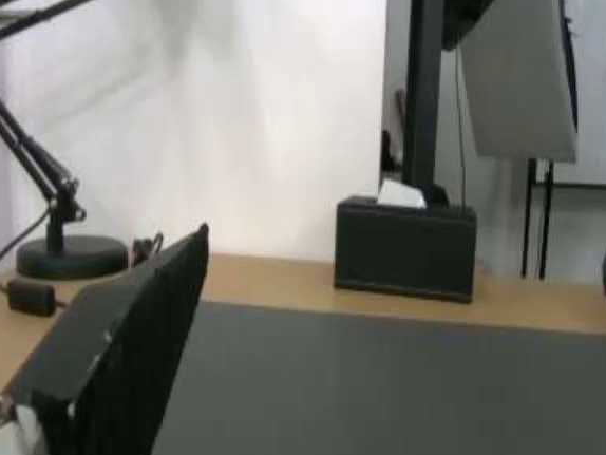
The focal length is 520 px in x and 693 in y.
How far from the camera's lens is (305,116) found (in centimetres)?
90.4

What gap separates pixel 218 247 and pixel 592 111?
7.653 feet

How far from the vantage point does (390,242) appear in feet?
2.346

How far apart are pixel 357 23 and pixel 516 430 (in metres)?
0.626

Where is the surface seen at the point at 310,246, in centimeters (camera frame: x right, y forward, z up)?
(1.6, 91.9, -2.5)

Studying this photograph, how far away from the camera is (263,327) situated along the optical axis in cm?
57.7

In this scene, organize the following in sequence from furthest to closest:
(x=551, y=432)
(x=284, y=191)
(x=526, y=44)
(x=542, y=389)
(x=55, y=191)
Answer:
(x=526, y=44) > (x=284, y=191) > (x=55, y=191) > (x=542, y=389) > (x=551, y=432)

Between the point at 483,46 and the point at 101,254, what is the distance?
5.405ft

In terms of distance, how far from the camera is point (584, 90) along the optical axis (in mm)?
2520

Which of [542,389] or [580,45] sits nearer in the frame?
[542,389]

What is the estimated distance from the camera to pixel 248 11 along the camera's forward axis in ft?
2.980

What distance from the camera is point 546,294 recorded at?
0.727 m

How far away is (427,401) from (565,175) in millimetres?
2548

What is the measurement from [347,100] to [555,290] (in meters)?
0.415

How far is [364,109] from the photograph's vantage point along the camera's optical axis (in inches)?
34.84

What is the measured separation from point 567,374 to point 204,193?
660 millimetres

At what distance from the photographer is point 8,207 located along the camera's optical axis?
3.417ft

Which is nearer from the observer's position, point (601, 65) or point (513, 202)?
point (601, 65)

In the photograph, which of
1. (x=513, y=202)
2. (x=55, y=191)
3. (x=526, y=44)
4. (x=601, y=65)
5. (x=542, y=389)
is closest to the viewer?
(x=542, y=389)

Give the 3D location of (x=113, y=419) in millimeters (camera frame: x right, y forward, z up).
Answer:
(-33, 93, -25)

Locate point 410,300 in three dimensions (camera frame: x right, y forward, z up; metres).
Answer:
(0.148, 0.694, -0.075)

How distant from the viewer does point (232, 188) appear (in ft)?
3.072

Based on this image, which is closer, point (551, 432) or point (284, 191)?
point (551, 432)
